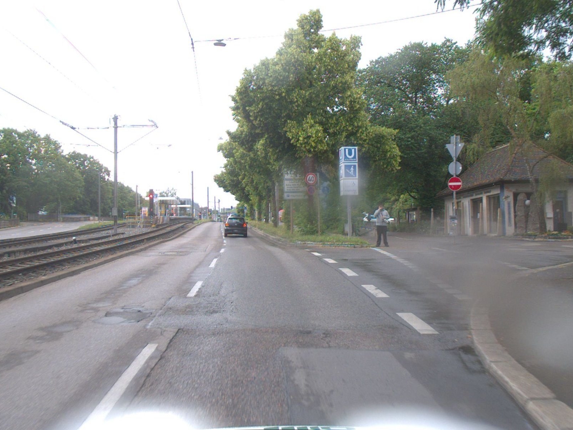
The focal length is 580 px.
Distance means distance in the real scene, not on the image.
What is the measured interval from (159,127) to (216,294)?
31710 mm

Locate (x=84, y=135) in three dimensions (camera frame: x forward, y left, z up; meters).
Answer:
(39.84, 13.99, 5.25)

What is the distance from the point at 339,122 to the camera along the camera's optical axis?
30551 mm

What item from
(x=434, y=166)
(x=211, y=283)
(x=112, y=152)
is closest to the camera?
(x=211, y=283)

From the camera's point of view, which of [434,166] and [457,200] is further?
[434,166]

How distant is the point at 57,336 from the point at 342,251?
14.6 meters

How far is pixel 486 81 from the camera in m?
31.0

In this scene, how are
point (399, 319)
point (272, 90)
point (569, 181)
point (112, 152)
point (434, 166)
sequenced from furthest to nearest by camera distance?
point (434, 166) → point (112, 152) → point (569, 181) → point (272, 90) → point (399, 319)

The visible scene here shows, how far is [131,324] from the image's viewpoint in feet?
25.9

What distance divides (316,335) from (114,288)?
18.0 feet

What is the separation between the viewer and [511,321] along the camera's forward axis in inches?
315

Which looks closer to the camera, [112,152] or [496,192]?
[496,192]

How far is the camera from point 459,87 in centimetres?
3007

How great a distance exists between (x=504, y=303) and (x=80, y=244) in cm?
2158

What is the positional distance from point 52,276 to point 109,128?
2970cm

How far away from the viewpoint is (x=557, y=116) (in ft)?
92.6

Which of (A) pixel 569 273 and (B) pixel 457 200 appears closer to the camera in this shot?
(A) pixel 569 273

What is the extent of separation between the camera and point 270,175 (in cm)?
5410

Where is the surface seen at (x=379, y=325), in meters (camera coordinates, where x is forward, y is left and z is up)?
(8.03, -1.28, -1.45)

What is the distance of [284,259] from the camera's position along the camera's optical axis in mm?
17610

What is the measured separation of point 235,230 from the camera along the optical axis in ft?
133

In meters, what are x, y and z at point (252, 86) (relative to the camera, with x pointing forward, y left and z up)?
(31.36, 1.84, 6.63)

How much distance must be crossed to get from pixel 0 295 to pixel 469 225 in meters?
35.2
